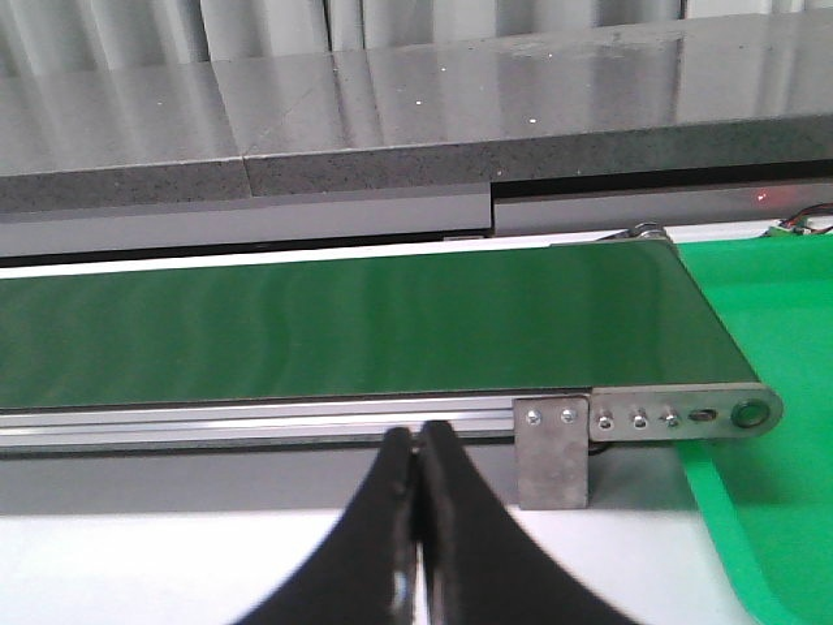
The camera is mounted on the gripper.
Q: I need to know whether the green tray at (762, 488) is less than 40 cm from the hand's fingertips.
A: yes
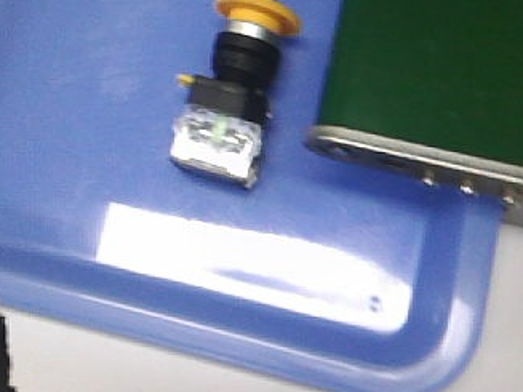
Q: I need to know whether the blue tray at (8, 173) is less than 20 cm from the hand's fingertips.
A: no
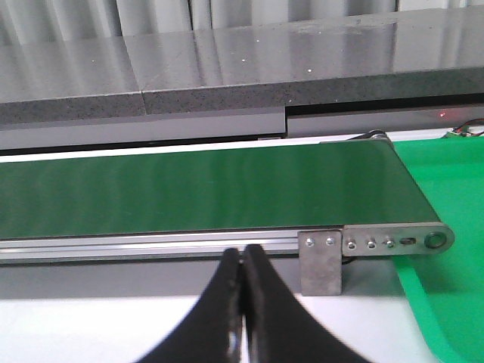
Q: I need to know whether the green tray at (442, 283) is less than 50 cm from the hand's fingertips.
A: yes
